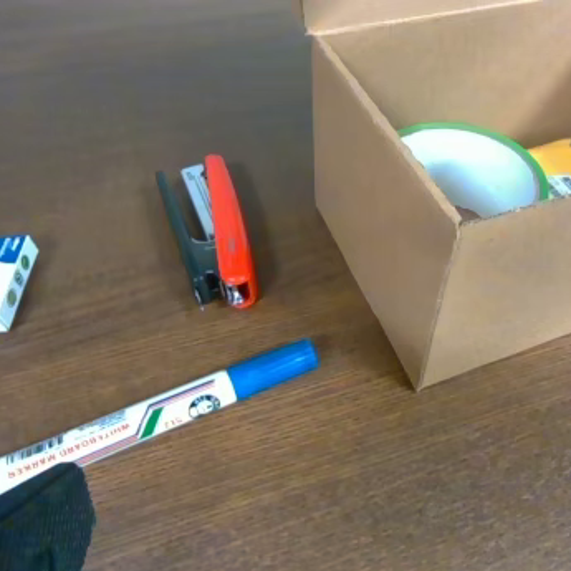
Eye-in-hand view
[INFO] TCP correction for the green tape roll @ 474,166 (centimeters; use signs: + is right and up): (6.2, 0.9)
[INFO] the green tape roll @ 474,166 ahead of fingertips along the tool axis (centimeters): 22.1
